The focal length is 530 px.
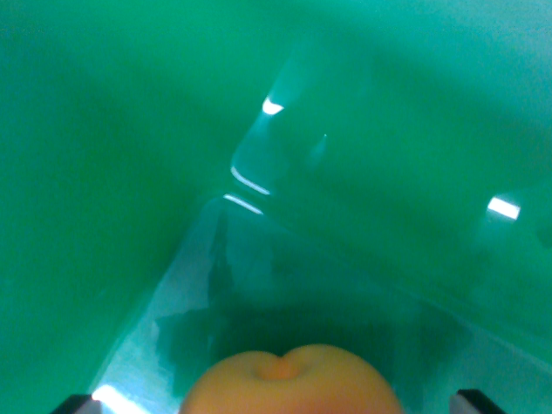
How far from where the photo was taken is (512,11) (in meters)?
0.169

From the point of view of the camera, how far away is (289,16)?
17.3 centimetres

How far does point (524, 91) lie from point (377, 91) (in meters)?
0.046

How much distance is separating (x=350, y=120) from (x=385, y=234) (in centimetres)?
3.8

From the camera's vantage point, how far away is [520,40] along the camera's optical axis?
6.65 inches

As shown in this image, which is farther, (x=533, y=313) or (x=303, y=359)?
(x=533, y=313)

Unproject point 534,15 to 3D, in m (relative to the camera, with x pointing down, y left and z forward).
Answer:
(-0.060, -0.081, 0.169)

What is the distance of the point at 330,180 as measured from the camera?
0.171 m

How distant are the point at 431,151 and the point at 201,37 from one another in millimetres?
83

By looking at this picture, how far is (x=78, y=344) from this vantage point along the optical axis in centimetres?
16.0

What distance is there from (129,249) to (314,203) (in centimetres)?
5.9

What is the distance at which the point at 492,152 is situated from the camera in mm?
169

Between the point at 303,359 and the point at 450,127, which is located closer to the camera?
the point at 303,359

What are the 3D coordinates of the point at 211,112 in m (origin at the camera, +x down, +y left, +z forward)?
(-0.031, 0.021, 0.173)

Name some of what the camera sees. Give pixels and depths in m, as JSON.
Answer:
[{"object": "orange-yellow round fruit", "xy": [289, 381], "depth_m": 0.129}]

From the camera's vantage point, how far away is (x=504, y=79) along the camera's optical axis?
16.9 centimetres

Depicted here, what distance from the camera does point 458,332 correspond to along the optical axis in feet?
0.542
